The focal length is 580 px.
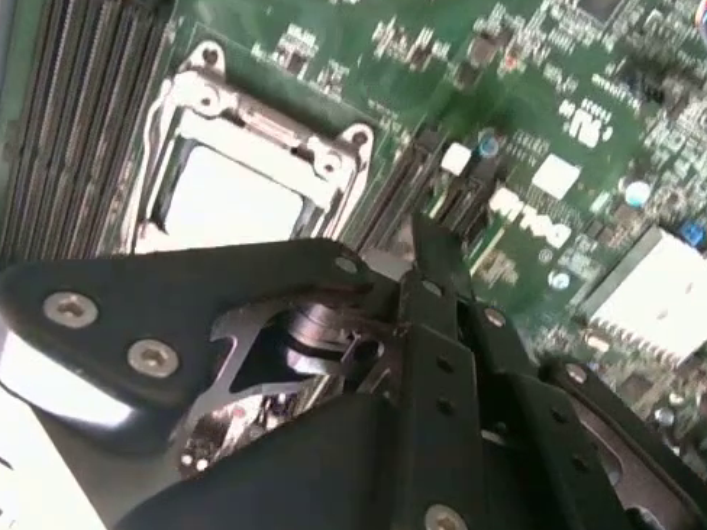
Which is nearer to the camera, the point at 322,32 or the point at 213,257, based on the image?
the point at 213,257

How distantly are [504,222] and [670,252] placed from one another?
5.9 cm

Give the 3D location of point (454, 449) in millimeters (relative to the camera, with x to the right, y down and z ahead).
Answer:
(14, 25, 76)

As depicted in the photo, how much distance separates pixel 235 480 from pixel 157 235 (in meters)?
0.171

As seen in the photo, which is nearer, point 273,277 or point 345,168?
point 273,277

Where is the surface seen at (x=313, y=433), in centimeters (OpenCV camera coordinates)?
(-0.5, 2.3, 7.9)

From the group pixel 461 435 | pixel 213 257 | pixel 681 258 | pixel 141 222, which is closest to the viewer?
pixel 461 435

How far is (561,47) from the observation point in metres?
0.179

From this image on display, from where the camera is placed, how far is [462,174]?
195 mm

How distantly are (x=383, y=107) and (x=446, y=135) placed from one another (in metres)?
0.024

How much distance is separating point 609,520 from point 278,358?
0.210ft

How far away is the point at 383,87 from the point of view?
0.192 m

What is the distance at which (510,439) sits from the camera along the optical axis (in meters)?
0.095

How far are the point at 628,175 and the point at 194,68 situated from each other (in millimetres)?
152

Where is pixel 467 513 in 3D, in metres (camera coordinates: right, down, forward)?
(0.014, 0.030, 0.067)

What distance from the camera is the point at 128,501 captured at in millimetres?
69

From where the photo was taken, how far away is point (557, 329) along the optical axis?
9.07 inches

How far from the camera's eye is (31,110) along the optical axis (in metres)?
0.210

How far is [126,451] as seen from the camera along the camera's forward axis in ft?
0.241

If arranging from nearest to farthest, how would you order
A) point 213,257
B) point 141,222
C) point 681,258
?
point 213,257, point 681,258, point 141,222

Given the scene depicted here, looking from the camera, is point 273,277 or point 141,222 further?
point 141,222

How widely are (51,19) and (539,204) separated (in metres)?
0.176

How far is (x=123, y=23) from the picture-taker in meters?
0.189
